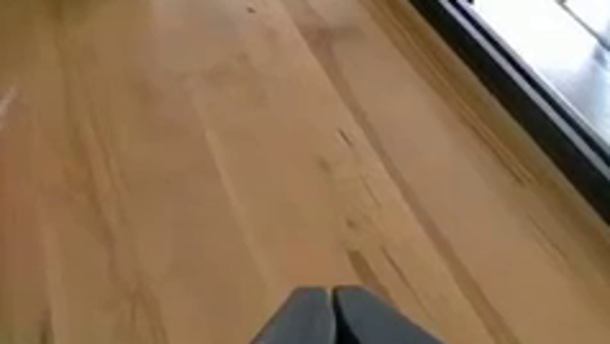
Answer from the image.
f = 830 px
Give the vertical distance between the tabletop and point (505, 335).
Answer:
~0.0 inches.
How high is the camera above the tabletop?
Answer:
~10.2 inches.
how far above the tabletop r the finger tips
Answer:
~7.0 inches.
